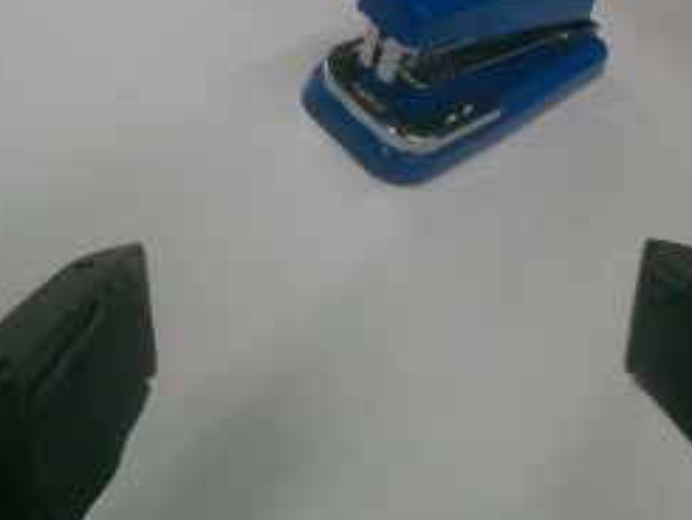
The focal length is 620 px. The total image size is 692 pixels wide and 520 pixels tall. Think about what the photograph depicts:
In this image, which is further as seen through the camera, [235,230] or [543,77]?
[543,77]

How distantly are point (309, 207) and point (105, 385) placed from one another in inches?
4.50

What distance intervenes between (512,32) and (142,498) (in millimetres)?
193

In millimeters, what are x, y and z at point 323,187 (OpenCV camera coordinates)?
(-7, -23, 194)

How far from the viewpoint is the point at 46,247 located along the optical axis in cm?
16.1

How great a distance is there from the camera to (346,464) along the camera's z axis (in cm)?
14.6

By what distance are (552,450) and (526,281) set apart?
0.171 ft

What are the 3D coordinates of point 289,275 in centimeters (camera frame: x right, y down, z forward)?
(-1.6, 0.4, 17.2)

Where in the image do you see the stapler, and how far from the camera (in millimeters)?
[461, 60], 206 millimeters

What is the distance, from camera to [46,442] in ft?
0.219

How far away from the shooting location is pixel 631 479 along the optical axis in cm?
16.0

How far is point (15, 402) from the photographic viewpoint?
62 mm

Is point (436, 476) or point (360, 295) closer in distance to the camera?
point (436, 476)

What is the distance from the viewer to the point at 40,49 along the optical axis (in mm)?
202

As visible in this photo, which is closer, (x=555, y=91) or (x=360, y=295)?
(x=360, y=295)

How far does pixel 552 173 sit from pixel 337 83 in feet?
0.276

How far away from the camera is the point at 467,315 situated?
0.584 ft

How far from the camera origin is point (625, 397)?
17.3 centimetres
